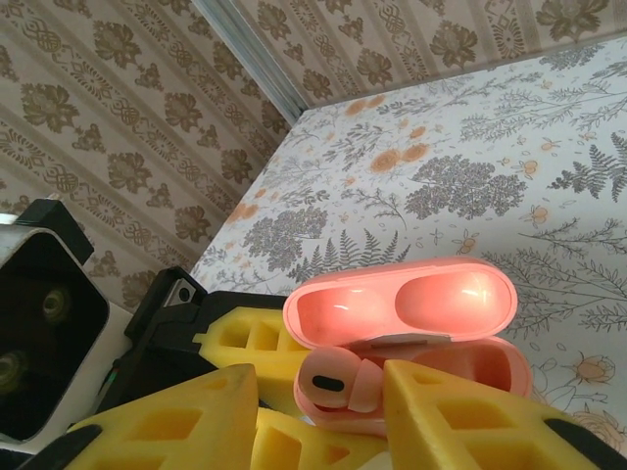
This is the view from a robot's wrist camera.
Let me check the distance from the surface at (88, 75) to the seated earbud at pixel (338, 384). [cm]
Answer:
64.5 centimeters
How far are the open charging case at pixel (401, 303) and the surface at (573, 34) from each other (cm)?
Answer:
51.0 centimeters
Of the open charging case at pixel (401, 303) and the surface at (75, 169), which sits deeper in the scene?
Answer:
the surface at (75, 169)
depth of the surface at (266, 17)
[cm]
Answer:
66.2 centimeters
